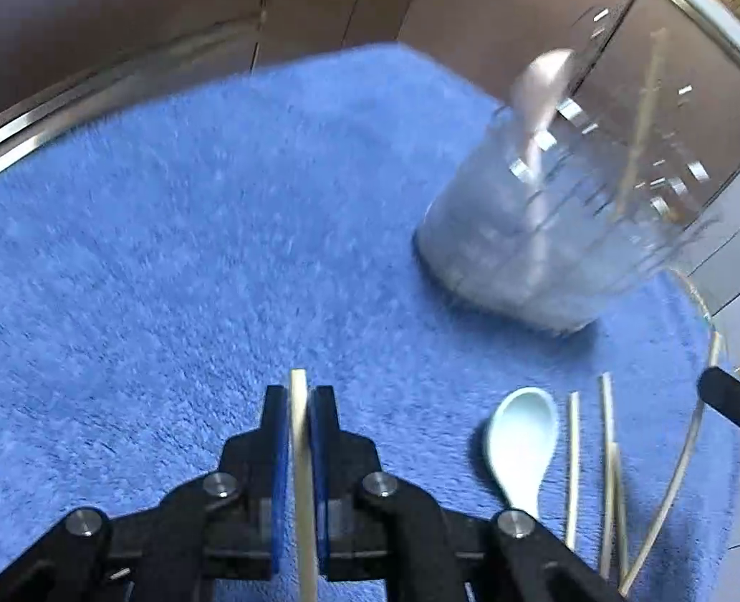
Of the blue towel at (92, 317) and the pale blue spoon at (522, 446), is the latter farther from the camera? Answer: Yes
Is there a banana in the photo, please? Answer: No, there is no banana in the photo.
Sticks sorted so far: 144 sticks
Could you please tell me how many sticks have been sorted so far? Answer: So far, 144 sticks have been sorted.
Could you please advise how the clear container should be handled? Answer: Gently, keeping it upright
How far is the surface at (646, 287) from me, looking through this camera? Write numbers in words. Answer: Thirty-seven centimetres
quick q: the holder at (558, 238) under 13 centimetres from the cam? Answer: No
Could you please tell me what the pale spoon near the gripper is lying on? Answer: A blue towel
